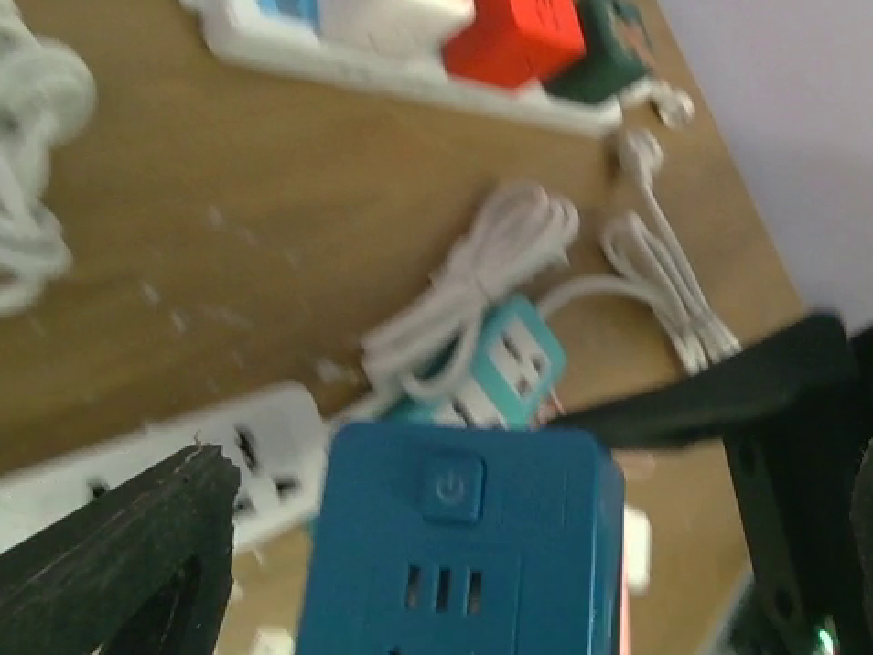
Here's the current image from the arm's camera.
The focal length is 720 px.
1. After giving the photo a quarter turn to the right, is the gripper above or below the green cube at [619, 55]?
Above.
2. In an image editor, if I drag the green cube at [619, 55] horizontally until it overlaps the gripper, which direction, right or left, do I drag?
Left.
